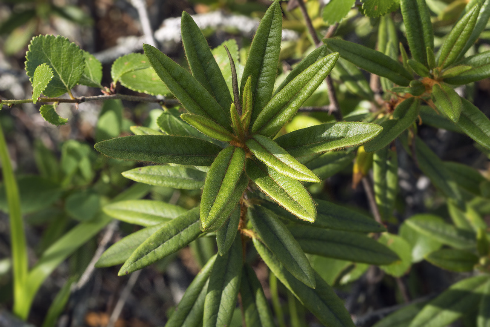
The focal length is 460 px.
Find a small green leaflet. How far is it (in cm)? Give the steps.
Pixel: (57, 61)
Edges: (34, 37), (75, 84)
Size in the image = sqrt((75 - 34)^2 + (84 - 37)^2) = 62 px
True size ≈ 1.9 cm
Distance = focal length * true size / size in the image = 460 * 1.9 / 62 = 14.1 cm
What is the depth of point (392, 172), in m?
0.173
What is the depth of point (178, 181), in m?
0.143
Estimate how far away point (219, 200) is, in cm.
10.9
